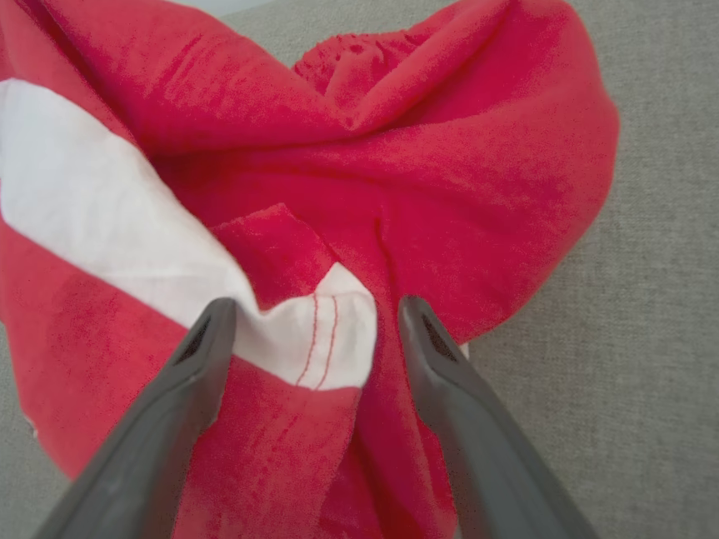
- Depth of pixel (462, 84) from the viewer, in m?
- 0.121 m
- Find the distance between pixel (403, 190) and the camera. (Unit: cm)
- 11.7 cm
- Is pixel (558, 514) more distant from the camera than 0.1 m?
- No
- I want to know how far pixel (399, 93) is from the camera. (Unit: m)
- 0.114 m
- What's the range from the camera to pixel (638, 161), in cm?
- 14.7 cm
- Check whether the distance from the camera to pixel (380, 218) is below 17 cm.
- Yes
